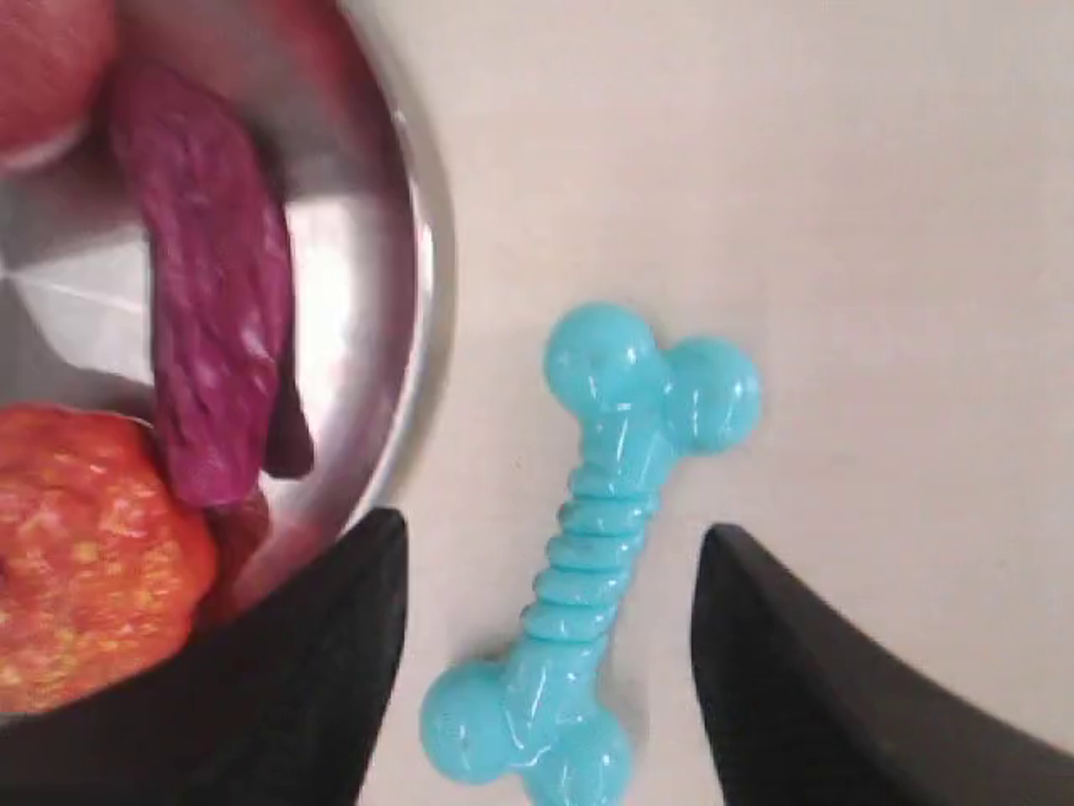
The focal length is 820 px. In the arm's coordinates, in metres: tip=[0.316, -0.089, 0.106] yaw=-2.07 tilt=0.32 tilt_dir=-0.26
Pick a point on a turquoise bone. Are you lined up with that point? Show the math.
Turquoise bone: pixel (591, 565)
Spot straight below the gripper: (565, 462)
Error right in the picture ~ 0.009 m
Error up in the picture ~ -0.025 m
Picture right, in the arm's axes = (cos(yaw), sin(yaw)) = (cos(-2.07), sin(-2.07)) = (-0.479, -0.878)
Picture up, in the arm's axes = (-sin(yaw), cos(yaw)) = (0.878, -0.479)
Move = error right * picture right + error up * picture up = 0.009 * (-0.479, -0.878) + (-0.025) * (0.878, -0.479) = (-0.026, 0.004) m
Goal = tip + move = (0.316, -0.089) + (-0.026, 0.004) = (0.290, -0.085) m
Length of the move = sqrt((-0.026)**2 + 0.004**2) = 0.026 m
Lined up (within 0.02 m)? 0.026 >= 0.02, so no
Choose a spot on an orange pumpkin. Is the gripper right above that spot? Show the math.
Orange pumpkin: pixel (76, 565)
Spot straight below the gripper: (565, 462)
Error right in the picture ~ -0.117 m
Error up in the picture ~ -0.021 m
Picture right, in the arm's axes = (cos(yaw), sin(yaw)) = (cos(-2.07), sin(-2.07)) = (-0.479, -0.878)
Picture up, in the arm's axes = (-sin(yaw), cos(yaw)) = (0.878, -0.479)
Move = error right * picture right + error up * picture up = -0.117 * (-0.479, -0.878) + (-0.021) * (0.878, -0.479) = (0.038, 0.113) m
Goal = tip + move = (0.316, -0.089) + (0.038, 0.113) = (0.354, 0.024) m
Length of the move = sqrt(0.038**2 + 0.113**2) = 0.119 m
Lined up (within 0.02 m)? 0.119 >= 0.02, so no
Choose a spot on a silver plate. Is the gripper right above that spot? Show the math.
Silver plate: pixel (411, 251)
Spot straight below the gripper: (565, 462)
Error right in the picture ~ -0.047 m
Error up in the picture ~ 0.062 m
Picture right, in the arm's axes = (cos(yaw), sin(yaw)) = (cos(-2.07), sin(-2.07)) = (-0.479, -0.878)
Picture up, in the arm's axes = (-sin(yaw), cos(yaw)) = (0.878, -0.479)
Move = error right * picture right + error up * picture up = -0.047 * (-0.479, -0.878) + 0.062 * (0.878, -0.479) = (0.077, 0.012) m
Goal = tip + move = (0.316, -0.089) + (0.077, 0.012) = (0.393, -0.077) m
Length of the move = sqrt(0.077**2 + 0.012**2) = 0.078 m
Lined up (within 0.02 m)? 0.078 >= 0.02, so no
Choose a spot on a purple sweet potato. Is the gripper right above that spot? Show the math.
Purple sweet potato: pixel (203, 284)
Spot straight below the gripper: (565, 462)
Error right in the picture ~ -0.095 m
Error up in the picture ~ 0.049 m
Picture right, in the arm's axes = (cos(yaw), sin(yaw)) = (cos(-2.07), sin(-2.07)) = (-0.479, -0.878)
Picture up, in the arm's axes = (-sin(yaw), cos(yaw)) = (0.878, -0.479)
Move = error right * picture right + error up * picture up = -0.095 * (-0.479, -0.878) + 0.049 * (0.878, -0.479) = (0.089, 0.060) m
Goal = tip + move = (0.316, -0.089) + (0.089, 0.060) = (0.405, -0.029) m
Length of the move = sqrt(0.089**2 + 0.060**2) = 0.107 m
Lined up (within 0.02 m)? 0.107 >= 0.02, so no
